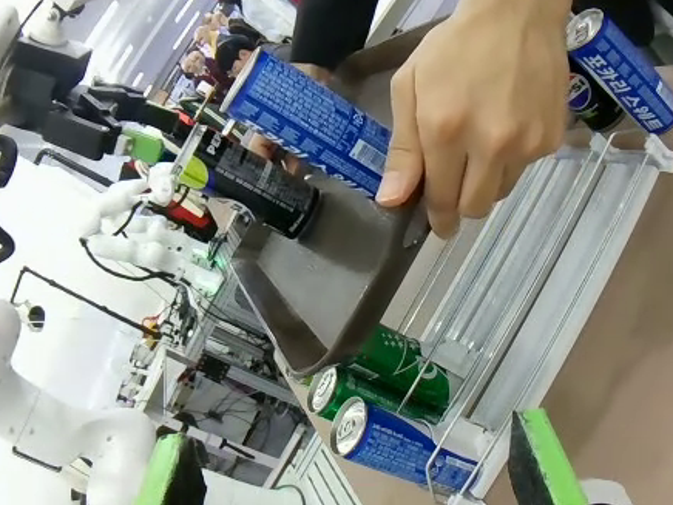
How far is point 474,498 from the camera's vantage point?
17.99 inches

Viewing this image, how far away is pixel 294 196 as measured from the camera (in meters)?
0.526

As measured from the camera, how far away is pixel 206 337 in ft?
8.900

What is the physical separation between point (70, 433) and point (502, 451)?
70.4cm

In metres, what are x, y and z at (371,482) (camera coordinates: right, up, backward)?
(0.038, -0.265, -0.613)

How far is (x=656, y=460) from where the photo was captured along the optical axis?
33.0 centimetres

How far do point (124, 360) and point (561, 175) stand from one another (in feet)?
9.431

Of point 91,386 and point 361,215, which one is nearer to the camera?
point 361,215

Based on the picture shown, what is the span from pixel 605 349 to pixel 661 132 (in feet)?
0.730

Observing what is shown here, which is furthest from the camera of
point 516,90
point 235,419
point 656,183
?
point 235,419

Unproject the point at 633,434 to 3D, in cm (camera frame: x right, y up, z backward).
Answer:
(21.8, -13.3, -35.8)

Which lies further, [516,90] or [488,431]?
[488,431]

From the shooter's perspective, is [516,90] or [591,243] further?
[591,243]

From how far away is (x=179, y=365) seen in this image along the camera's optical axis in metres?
2.929

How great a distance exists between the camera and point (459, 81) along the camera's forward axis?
286 millimetres

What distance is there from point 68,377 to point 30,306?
1.478ft

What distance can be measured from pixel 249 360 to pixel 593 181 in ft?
8.646

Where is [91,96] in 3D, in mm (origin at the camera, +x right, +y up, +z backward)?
(-229, 147, -479)

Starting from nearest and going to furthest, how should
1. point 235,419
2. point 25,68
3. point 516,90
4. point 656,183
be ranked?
1. point 516,90
2. point 25,68
3. point 656,183
4. point 235,419

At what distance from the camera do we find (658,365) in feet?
1.213

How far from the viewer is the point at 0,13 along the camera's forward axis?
1.292 feet

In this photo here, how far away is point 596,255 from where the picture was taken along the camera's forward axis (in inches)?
18.72

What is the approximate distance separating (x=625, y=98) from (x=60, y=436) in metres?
0.917
